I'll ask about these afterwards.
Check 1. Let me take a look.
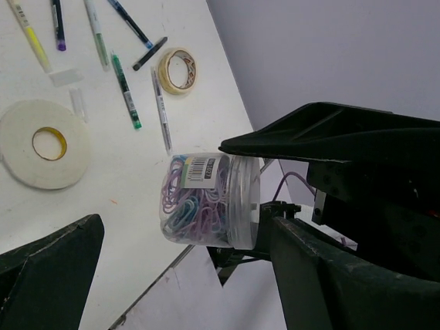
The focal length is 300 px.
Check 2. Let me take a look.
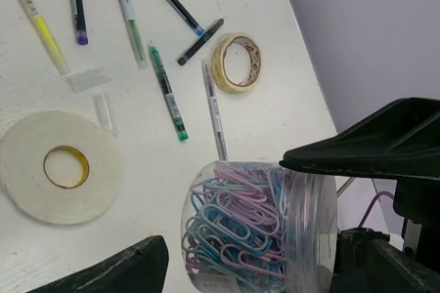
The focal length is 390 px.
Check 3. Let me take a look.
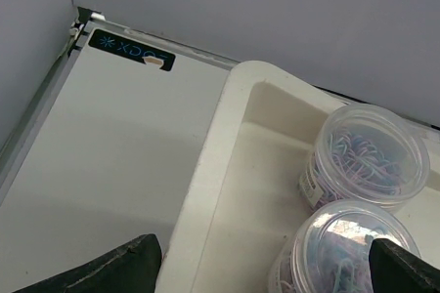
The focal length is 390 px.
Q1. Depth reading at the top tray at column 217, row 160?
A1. 180mm.

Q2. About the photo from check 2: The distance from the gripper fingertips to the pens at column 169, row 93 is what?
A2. 377mm.

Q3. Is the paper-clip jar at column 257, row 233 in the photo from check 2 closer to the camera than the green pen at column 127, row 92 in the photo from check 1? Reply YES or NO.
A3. YES.

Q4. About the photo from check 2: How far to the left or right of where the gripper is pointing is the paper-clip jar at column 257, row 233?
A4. Left by 2mm.

